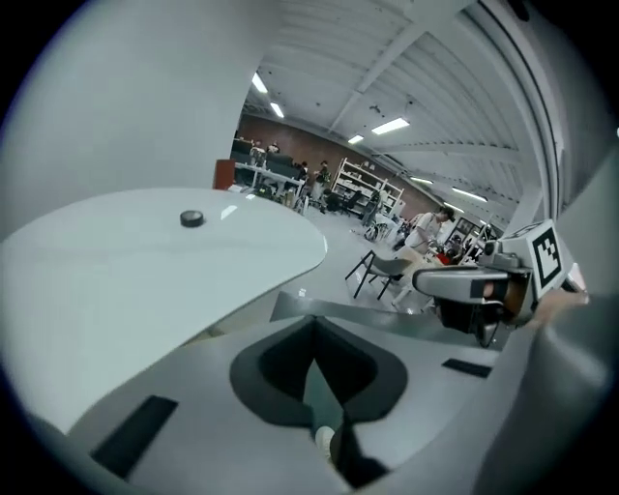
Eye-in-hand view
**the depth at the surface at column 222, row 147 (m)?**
Roughly 1.292 m.

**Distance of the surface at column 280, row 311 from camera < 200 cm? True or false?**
True.

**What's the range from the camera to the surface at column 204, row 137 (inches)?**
Roughly 37.0 in.

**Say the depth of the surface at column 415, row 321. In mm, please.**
Roughly 1342 mm.

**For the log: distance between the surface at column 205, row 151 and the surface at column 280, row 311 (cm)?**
Roughly 155.0 cm.

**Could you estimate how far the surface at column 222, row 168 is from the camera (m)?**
Roughly 1.465 m.

